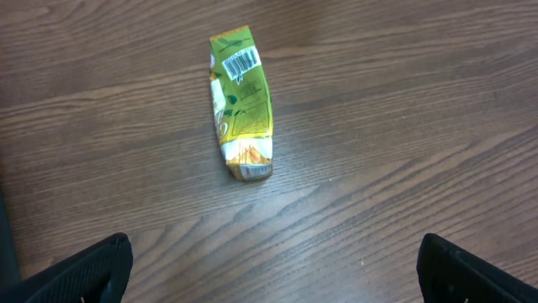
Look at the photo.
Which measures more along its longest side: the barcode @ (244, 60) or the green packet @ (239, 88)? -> The green packet.
